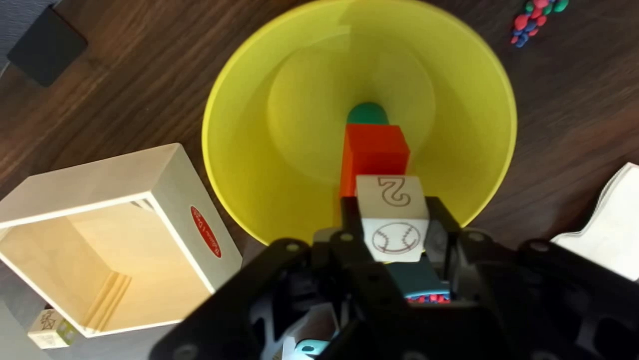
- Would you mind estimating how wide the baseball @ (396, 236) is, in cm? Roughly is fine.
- It's about 2 cm across.
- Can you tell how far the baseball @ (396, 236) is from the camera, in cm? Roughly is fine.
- 16 cm from the camera.
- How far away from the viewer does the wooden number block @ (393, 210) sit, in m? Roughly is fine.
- It's 0.16 m away.
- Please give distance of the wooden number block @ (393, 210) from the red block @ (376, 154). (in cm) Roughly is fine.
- ~3 cm
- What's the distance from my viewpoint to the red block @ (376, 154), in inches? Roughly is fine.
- The depth is 7 in.
